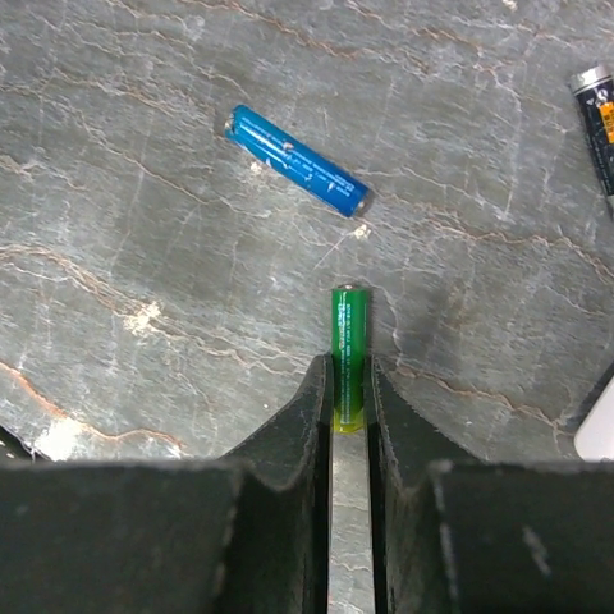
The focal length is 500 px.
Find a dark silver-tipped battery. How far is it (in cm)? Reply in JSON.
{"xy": [609, 141], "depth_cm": 13.1}
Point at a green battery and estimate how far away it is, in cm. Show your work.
Pixel: (351, 299)
Endpoints: (350, 285), (350, 431)
Span in pixels = 431 - 285 = 146 px
Real span ≈ 4.3 cm
Depth = focal length * real span / span in pixels = 500 * 4.3 / 146 = 14.7 cm
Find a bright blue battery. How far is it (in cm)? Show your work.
Pixel: (288, 156)
Endpoints: (230, 118), (364, 206)
Span in pixels = sqrt((364 - 230)^2 + (206 - 118)^2) = 160 px
Real span ≈ 4.3 cm
Depth = focal length * real span / span in pixels = 500 * 4.3 / 160 = 13.4 cm
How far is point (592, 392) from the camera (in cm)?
15.1
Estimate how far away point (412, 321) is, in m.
0.150
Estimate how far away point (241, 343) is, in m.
0.155
